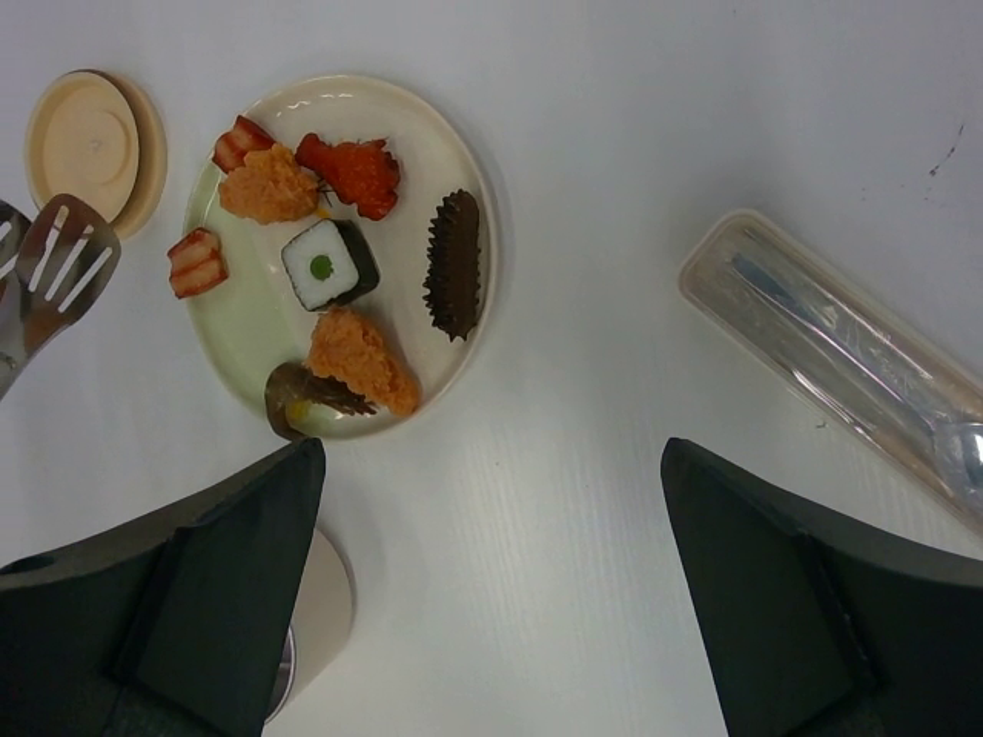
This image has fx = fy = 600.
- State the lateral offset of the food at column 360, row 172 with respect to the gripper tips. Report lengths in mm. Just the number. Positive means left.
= 69
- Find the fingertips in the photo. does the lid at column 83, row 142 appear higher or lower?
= higher
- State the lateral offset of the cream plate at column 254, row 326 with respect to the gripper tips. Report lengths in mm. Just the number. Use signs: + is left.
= 149
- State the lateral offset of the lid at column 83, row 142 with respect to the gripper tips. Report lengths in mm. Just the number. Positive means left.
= 276
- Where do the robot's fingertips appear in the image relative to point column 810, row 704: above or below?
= above
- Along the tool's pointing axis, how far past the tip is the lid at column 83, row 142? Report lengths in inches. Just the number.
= 11.8
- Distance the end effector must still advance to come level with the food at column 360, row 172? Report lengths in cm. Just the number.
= 20.2
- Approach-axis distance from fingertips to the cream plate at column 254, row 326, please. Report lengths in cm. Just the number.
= 18.3
